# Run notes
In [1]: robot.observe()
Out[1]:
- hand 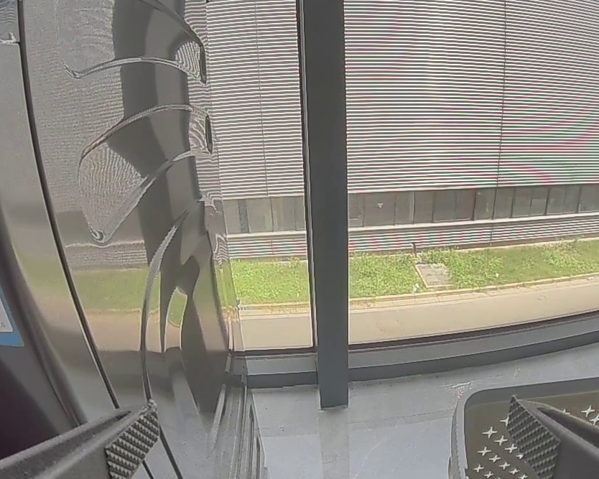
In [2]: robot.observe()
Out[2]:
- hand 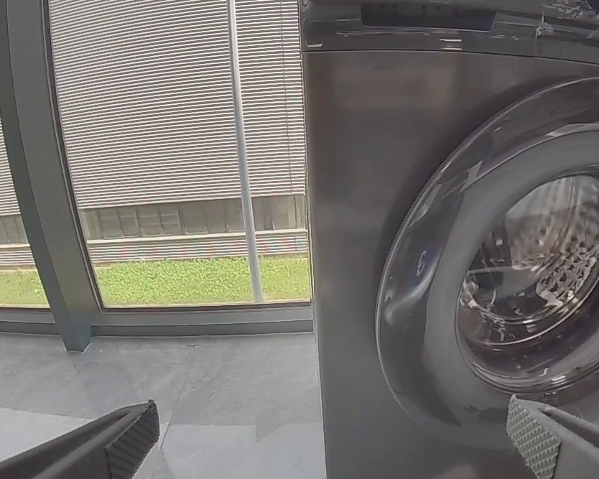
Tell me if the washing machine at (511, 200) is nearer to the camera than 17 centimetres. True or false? False.
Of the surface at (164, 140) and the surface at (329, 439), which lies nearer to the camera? The surface at (329, 439).
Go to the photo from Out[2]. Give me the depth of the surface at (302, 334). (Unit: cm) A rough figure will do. 110 centimetres.
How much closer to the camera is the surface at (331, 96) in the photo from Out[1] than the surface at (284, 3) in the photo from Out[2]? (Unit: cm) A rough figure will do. 26 centimetres.
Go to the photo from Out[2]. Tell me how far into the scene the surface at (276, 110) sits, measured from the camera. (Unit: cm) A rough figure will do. 95 centimetres.
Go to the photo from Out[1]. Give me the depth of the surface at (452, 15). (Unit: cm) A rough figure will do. 65 centimetres.
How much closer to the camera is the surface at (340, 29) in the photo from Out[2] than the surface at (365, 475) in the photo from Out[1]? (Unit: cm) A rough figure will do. 38 centimetres.
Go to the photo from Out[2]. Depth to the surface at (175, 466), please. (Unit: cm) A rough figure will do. 69 centimetres.
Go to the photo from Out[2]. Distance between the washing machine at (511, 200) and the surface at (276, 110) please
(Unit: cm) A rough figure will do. 75 centimetres.
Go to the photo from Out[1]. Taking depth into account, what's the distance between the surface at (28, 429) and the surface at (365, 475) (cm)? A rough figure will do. 68 centimetres.
